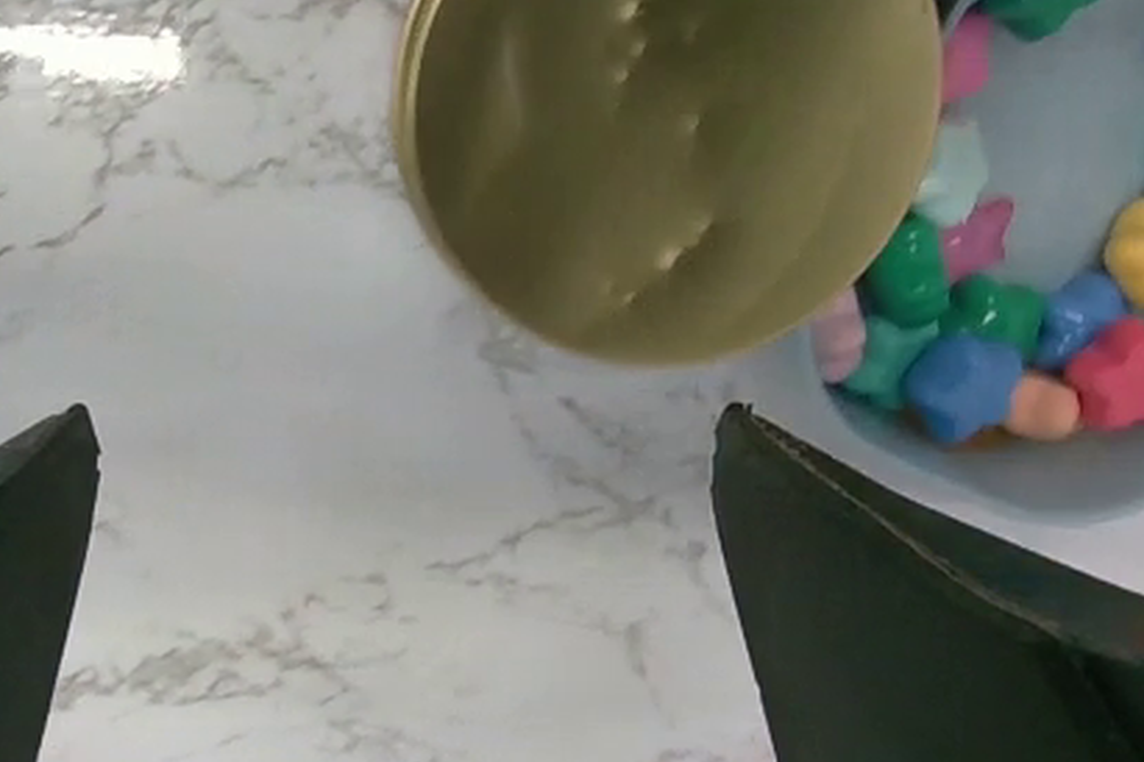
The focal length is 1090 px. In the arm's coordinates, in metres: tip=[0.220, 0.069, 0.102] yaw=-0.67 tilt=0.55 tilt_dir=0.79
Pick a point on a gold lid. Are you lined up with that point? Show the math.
Gold lid: pixel (672, 65)
Going straight down, the gripper lands at: (374, 265)
Offset right in the image ≈ 0.043 m
Offset up in the image ≈ 0.049 m
Image right, in the arm's axes = (cos(yaw), sin(yaw)) = (cos(-0.67), sin(-0.67)) = (0.784, -0.621)
Image up, in the arm's axes = (-sin(yaw), cos(yaw)) = (0.621, 0.784)
Move = offset right × image right + offset up × image up = 0.043 × (0.784, -0.621) + 0.049 × (0.621, 0.784) = (0.064, 0.012) m
New position = tip + move = (0.220, 0.069) + (0.064, 0.012) = (0.284, 0.081) m
Length of the move = √(0.064² + 0.012²) = 0.065 m
Lined up (within 0.02 m)? 0.065 ≥ 0.02, so no
